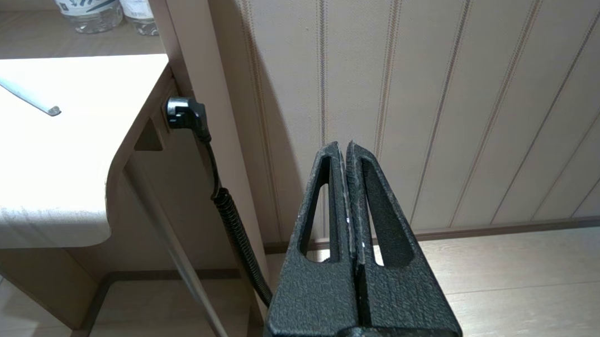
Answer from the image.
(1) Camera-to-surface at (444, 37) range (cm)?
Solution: 60.8 centimeters.
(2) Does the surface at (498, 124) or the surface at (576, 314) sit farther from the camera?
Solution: The surface at (576, 314).
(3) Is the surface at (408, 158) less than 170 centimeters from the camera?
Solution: Yes.
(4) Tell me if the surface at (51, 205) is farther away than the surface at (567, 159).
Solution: No.
